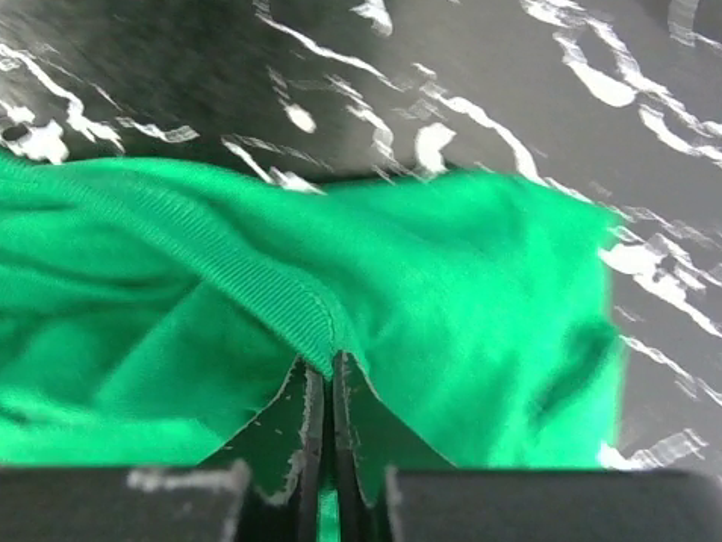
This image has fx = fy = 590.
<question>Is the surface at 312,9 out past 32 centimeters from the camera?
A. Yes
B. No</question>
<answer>B. No</answer>
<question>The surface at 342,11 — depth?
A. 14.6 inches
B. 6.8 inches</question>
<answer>B. 6.8 inches</answer>
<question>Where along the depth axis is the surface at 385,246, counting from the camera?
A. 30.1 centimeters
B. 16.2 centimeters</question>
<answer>B. 16.2 centimeters</answer>
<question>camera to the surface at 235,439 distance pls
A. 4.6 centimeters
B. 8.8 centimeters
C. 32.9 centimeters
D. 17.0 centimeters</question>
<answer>B. 8.8 centimeters</answer>
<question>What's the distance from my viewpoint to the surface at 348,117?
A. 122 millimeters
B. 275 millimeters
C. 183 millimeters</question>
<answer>C. 183 millimeters</answer>
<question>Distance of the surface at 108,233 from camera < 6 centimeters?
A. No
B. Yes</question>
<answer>A. No</answer>
